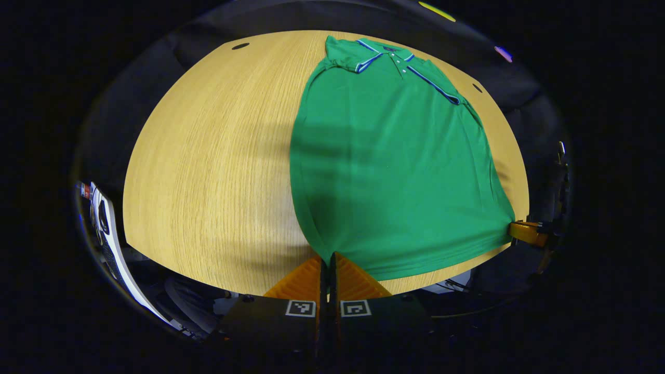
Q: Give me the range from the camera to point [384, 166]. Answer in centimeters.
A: 19.4 cm, roughly.
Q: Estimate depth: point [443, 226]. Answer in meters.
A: Around 0.189 m.
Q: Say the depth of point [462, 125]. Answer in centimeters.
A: I'd estimate 22.6 cm.
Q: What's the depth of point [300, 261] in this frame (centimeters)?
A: Depth: 16.7 cm.
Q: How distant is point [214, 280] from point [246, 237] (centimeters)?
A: Roughly 9.5 cm in a straight line.
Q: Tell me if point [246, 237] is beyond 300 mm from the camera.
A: no
